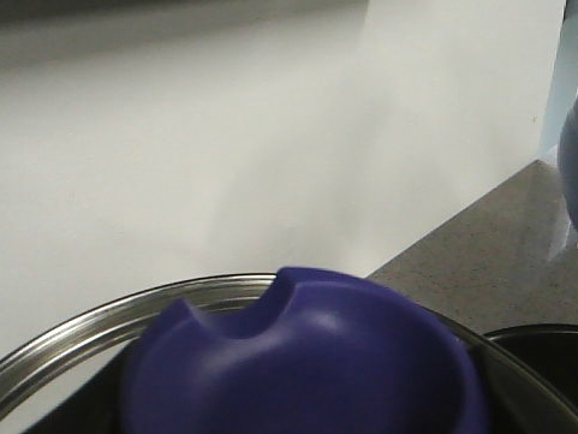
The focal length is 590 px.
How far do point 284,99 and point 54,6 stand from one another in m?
0.166

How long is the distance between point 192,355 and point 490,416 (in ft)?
0.149

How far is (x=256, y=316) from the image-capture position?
0.101 metres

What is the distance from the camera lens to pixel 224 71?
1.162ft

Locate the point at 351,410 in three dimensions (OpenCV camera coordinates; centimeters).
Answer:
(1.0, 2.9, 9.0)

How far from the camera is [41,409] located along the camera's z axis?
330mm

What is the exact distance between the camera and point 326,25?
16.05 inches

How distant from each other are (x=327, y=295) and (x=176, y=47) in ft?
0.840

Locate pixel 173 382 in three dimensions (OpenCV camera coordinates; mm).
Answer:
(-17, 25, 90)

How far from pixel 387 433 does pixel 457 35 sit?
1.685 ft

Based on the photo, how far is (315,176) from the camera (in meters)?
0.456

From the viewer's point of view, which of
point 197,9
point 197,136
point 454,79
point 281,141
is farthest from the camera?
point 454,79

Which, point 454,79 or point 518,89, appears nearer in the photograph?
point 454,79

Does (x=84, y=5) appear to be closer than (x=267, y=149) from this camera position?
Yes

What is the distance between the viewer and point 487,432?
0.280ft

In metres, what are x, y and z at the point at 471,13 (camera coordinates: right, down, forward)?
(0.170, -0.188, 0.548)

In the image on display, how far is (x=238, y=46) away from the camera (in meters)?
0.357

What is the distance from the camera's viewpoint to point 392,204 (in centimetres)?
55.8

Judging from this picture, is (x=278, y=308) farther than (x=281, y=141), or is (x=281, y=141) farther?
(x=281, y=141)

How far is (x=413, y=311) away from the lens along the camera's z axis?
99mm

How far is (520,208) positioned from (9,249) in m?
0.559

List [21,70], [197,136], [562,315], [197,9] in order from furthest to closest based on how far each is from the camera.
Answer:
[562,315] → [197,136] → [197,9] → [21,70]
